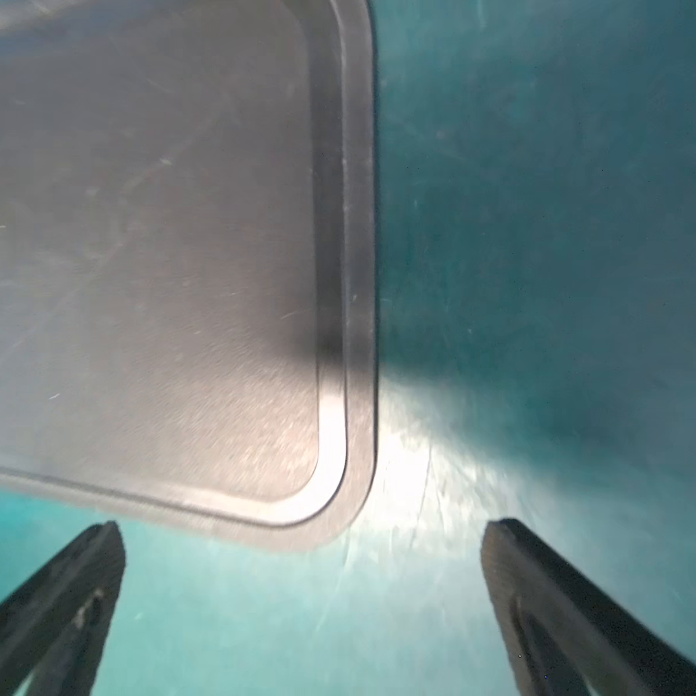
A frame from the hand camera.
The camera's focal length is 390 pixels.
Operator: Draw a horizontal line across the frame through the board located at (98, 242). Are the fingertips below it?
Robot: yes
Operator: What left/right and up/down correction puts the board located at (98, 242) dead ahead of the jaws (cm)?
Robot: left by 8.8, up by 4.8
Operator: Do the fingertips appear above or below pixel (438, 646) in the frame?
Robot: above
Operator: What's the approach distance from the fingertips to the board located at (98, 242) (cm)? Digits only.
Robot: 10.1
